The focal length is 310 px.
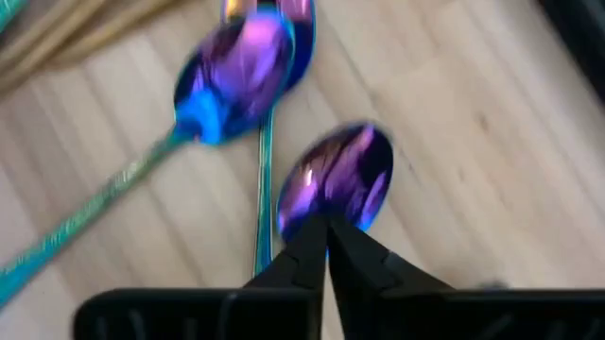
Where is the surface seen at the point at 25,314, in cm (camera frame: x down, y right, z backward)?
(6.2, -11.8, -13.0)

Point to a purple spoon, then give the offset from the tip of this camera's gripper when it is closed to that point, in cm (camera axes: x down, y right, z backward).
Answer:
(340, 175), offset (-1.7, 0.6, -1.6)

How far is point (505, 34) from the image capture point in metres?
0.166

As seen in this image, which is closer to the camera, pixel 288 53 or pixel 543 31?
pixel 288 53

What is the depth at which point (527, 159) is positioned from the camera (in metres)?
0.160

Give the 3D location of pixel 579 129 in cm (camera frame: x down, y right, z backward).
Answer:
(-2.3, 15.2, -16.5)

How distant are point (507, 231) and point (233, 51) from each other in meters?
0.158

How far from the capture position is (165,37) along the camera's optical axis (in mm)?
148

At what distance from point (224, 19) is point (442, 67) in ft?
0.377

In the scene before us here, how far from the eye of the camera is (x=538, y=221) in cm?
15.7

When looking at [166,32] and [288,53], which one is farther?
[166,32]

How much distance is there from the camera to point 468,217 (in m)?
0.154

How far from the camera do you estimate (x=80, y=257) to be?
0.134 m

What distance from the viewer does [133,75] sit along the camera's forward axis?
145 mm

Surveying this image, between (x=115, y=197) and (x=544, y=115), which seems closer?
(x=115, y=197)

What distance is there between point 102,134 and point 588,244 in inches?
9.84

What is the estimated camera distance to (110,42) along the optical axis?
0.475 ft

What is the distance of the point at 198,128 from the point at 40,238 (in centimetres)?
8.5
